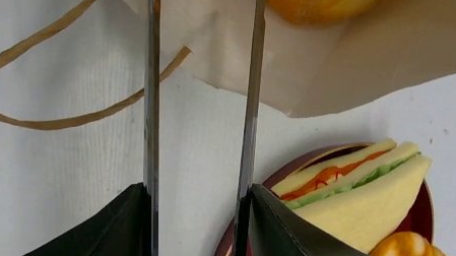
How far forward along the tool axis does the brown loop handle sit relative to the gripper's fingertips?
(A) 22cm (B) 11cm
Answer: (B)
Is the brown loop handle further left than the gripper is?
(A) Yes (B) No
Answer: (A)
